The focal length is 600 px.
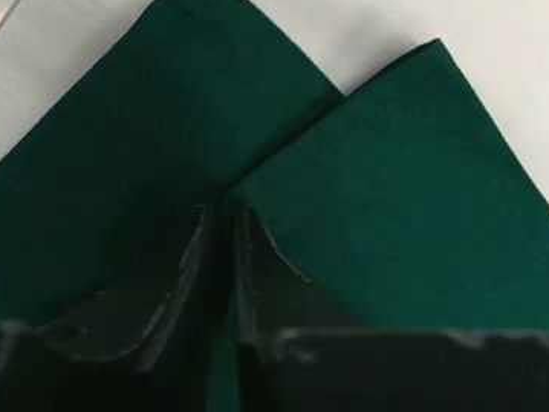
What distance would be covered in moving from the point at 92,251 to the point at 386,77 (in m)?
0.085

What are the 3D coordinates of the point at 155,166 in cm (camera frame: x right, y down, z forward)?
(-2.9, -1.0, 14.4)

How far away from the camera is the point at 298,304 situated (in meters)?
0.088

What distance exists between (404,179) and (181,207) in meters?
0.058

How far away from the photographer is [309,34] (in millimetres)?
150

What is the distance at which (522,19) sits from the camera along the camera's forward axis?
0.535ft

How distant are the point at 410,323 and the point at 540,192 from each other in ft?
0.168

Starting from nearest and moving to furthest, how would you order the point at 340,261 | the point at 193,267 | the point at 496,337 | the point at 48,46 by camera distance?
the point at 496,337 → the point at 193,267 → the point at 48,46 → the point at 340,261

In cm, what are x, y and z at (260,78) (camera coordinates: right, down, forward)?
(-0.3, -3.1, 14.6)

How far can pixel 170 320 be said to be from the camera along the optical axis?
80 millimetres

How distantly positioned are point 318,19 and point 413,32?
0.026 metres

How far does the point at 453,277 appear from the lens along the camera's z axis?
167mm

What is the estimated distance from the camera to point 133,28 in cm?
13.7

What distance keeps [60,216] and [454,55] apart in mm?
110

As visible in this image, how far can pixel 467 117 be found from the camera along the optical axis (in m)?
0.159

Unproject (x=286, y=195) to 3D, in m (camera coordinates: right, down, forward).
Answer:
(0.003, -0.003, 0.152)

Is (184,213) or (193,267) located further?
(184,213)

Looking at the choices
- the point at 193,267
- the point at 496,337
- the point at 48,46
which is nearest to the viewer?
the point at 496,337

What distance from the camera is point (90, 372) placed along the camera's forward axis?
0.043 meters

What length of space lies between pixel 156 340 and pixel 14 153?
0.280ft

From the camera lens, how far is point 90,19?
137 mm

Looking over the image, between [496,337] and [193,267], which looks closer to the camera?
[496,337]
